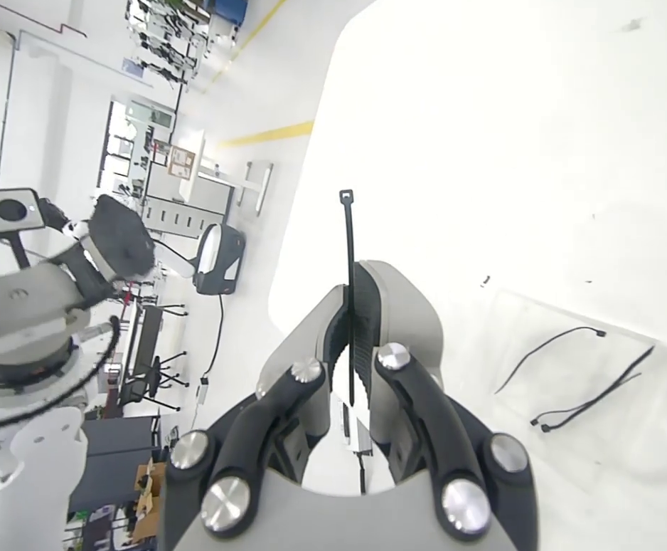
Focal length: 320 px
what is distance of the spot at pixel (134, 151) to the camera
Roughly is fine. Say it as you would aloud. Five hundred sixty-one centimetres
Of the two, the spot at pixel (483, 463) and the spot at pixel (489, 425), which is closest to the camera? The spot at pixel (483, 463)
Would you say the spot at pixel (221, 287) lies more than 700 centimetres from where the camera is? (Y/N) N
